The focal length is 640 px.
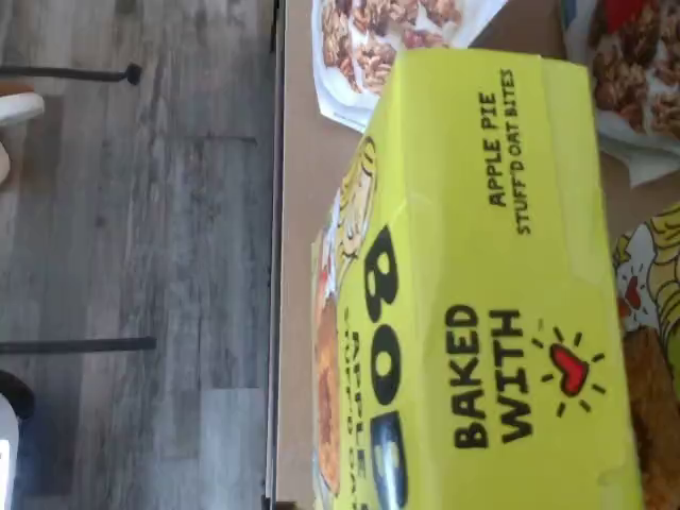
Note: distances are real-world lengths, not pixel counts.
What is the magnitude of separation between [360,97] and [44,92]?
96.9 centimetres

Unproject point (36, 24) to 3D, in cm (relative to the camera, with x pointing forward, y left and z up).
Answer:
(111.3, 54.0, 41.7)

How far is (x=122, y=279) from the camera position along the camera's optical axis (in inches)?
39.50

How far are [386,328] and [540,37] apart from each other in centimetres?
26.0

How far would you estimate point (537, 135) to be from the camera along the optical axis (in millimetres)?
148

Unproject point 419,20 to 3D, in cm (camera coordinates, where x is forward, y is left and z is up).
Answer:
(23.0, -2.5, 8.8)

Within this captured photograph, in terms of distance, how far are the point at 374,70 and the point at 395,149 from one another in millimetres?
128

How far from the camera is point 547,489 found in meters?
0.126

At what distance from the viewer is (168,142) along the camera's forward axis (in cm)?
108.0

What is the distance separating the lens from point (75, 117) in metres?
1.071

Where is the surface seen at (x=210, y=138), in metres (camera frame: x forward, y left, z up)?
(1.093, 0.235, 0.218)

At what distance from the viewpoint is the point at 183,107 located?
110.2 cm

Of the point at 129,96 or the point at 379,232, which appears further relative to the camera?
the point at 129,96

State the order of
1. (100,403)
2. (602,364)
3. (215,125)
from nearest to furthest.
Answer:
1. (602,364)
2. (100,403)
3. (215,125)

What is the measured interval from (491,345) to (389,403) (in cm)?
2.8

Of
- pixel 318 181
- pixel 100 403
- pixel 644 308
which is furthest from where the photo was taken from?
pixel 100 403

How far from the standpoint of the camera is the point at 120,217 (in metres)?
1.031

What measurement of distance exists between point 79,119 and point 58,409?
1.548 ft

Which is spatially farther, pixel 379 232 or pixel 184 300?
pixel 184 300

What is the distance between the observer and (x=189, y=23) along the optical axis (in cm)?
115.2

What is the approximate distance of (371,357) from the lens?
0.525ft

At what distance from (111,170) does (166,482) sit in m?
0.500

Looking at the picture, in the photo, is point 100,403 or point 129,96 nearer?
point 100,403
